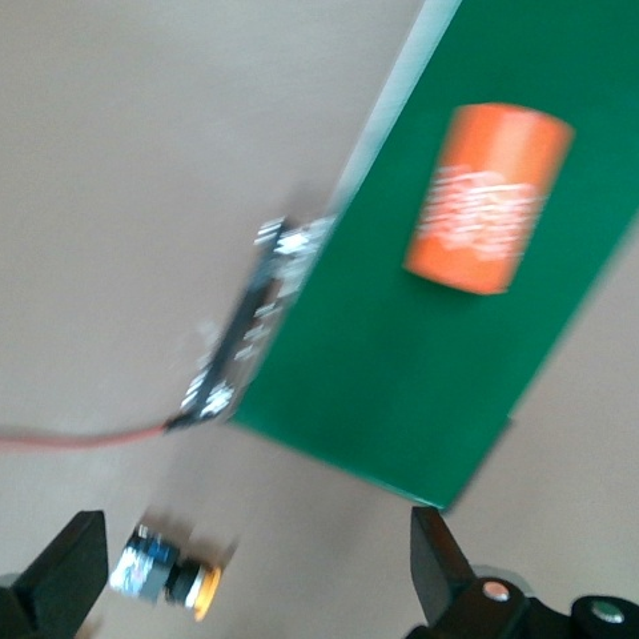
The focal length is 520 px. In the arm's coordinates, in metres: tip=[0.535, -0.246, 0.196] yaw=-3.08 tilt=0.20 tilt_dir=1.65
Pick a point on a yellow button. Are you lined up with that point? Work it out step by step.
Yellow button: pixel (169, 574)
Where the gripper would land: (274, 366)
Offset right in the image ~ -0.086 m
Offset up in the image ~ -0.182 m
Image right, in the arm's axes = (cos(yaw), sin(yaw)) = (cos(-3.08), sin(-3.08)) = (-0.998, -0.062)
Image up, in the arm's axes = (-sin(yaw), cos(yaw)) = (0.062, -0.998)
Move = offset right * image right + offset up * image up = -0.086 * (-0.998, -0.062) + (-0.182) * (0.062, -0.998) = (0.075, 0.187) m
New position = tip + move = (0.535, -0.246) + (0.075, 0.187) = (0.610, -0.059) m
Length of the move = sqrt(0.075**2 + 0.187**2) = 0.201 m
Lined up (within 0.02 m)? 0.201 >= 0.02, so no
